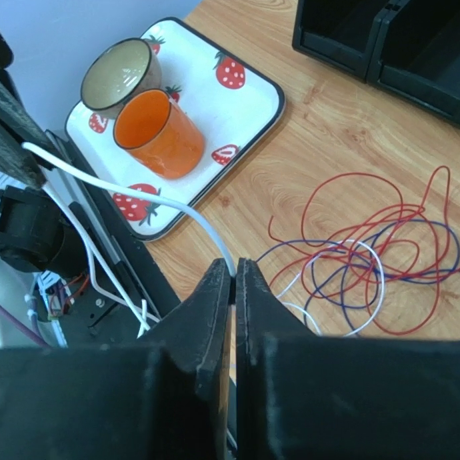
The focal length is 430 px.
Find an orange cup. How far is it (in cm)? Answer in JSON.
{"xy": [156, 134], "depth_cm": 49.3}
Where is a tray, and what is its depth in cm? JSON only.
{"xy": [233, 105], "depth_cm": 57.8}
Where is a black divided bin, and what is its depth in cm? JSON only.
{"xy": [343, 5], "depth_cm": 53.3}
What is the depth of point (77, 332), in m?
0.546
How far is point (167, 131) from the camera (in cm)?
50.0
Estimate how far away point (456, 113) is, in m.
0.392
